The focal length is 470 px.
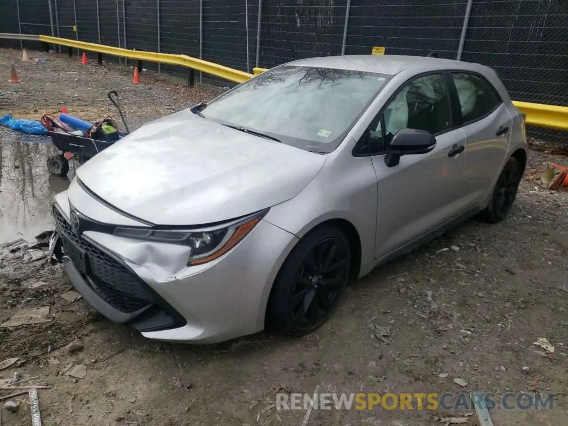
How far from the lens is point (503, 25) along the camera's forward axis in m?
8.09

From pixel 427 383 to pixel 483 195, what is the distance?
7.81 ft

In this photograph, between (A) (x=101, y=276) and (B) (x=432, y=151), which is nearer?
(A) (x=101, y=276)

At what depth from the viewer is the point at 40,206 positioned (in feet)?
16.0

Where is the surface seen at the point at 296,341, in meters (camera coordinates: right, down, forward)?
(0.08, 0.81, 2.99)

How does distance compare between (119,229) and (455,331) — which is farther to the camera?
(455,331)

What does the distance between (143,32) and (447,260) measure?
16.3 m

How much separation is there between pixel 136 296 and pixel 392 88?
224 centimetres

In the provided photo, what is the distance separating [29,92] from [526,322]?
11650 mm

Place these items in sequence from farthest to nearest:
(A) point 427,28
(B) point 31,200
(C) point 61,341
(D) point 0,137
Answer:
(A) point 427,28 > (D) point 0,137 > (B) point 31,200 > (C) point 61,341

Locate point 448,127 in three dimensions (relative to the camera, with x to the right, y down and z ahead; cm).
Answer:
(135, -70, 388)

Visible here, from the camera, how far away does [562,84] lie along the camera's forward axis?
7645 millimetres

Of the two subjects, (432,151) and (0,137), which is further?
(0,137)

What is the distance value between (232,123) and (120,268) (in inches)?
60.7

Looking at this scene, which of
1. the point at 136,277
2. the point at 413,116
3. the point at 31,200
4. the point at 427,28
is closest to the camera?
the point at 136,277

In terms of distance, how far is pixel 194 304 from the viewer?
2465mm

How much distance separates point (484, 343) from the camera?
3.12 m

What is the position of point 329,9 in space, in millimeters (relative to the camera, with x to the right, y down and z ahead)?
(1032, -4616, 10734)

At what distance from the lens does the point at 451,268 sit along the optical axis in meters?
4.06

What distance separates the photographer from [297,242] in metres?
2.68

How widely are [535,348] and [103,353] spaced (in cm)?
274

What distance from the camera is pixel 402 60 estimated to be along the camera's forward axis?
3.96 metres

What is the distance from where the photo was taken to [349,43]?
10406mm
